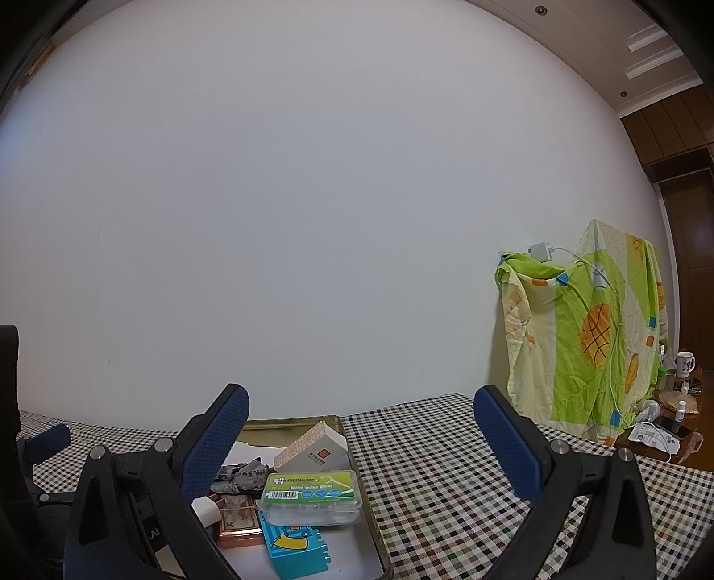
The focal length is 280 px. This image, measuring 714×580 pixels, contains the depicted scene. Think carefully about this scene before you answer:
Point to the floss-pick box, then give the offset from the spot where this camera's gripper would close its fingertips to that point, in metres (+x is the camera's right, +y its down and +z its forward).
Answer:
[310, 495], offset (-0.037, 0.105, 0.034)

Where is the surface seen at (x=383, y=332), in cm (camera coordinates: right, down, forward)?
(4.2, 5.2, 49.1)

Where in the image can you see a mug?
(684, 365)

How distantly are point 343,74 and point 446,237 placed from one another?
0.429 m

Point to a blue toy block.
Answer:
(295, 551)

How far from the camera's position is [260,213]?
1.404 ft

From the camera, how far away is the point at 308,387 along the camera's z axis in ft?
1.482

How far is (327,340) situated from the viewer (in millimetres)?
462

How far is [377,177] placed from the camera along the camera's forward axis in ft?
1.572

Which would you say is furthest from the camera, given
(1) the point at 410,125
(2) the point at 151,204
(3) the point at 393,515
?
(1) the point at 410,125

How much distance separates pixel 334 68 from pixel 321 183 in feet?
0.997

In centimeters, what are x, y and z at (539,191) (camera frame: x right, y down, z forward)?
(50.2, -31.1, 60.0)

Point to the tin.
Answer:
[290, 424]

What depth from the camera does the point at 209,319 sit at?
0.401 metres

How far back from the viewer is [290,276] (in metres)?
0.444

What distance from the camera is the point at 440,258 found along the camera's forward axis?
0.521 metres

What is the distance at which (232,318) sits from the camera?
16.28 inches

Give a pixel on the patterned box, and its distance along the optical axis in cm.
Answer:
(313, 451), 25.0 cm

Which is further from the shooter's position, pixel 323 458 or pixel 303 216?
pixel 303 216

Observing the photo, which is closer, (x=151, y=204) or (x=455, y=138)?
(x=151, y=204)

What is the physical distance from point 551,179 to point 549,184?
0.025 metres

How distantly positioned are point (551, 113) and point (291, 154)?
95.0 cm
